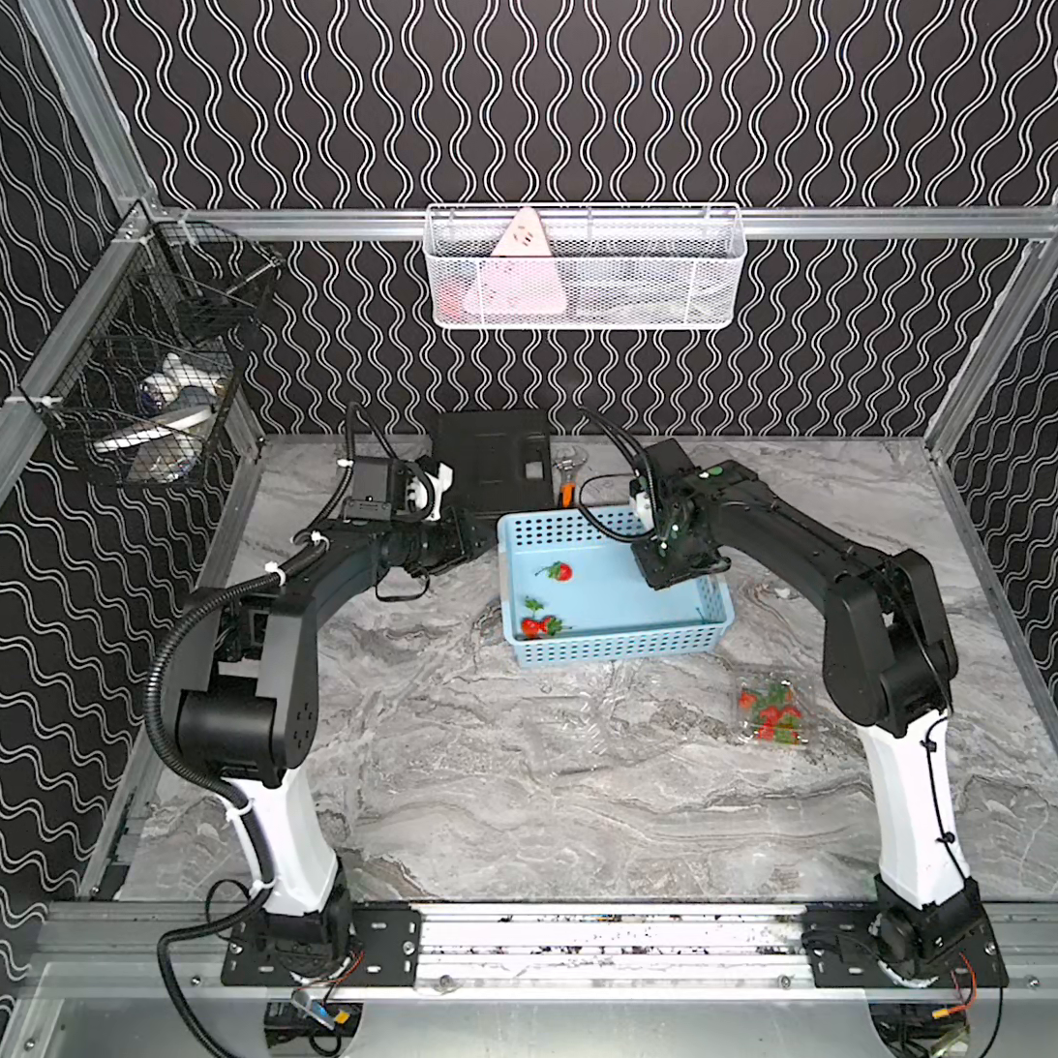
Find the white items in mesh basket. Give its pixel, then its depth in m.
(175, 404), 0.873 m
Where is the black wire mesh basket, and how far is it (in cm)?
(143, 393), 84.9 cm
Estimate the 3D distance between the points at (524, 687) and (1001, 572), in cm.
75.1
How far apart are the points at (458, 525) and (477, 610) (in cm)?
18.7
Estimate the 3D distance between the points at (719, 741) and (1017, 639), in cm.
49.7
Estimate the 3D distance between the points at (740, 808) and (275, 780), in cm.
55.4
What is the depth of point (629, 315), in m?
0.92
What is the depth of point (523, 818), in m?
0.85
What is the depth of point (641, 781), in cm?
87.2
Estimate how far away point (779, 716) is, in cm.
90.0
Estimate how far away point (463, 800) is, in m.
0.86
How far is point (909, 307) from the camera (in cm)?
107.6
